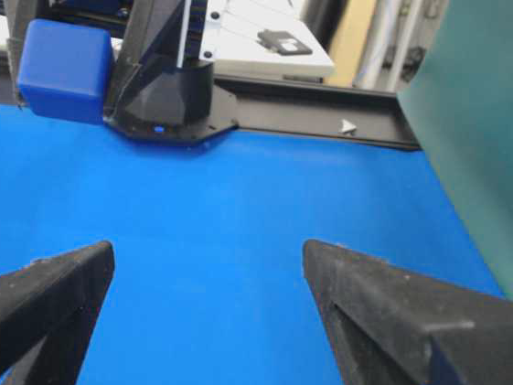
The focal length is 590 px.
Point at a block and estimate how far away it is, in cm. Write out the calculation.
Location: (66, 58)
Endpoints: (56, 117), (72, 25)
Size in pixels = √((72 − 56)² + (117 − 25)²) = 93 px
Actual size ≈ 4.5 cm
Depth = focal length × actual size / size in pixels = 590 × 4.5 / 93 = 28.5 cm
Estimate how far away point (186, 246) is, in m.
0.590
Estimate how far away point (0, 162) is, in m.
0.653
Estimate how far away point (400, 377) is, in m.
0.119
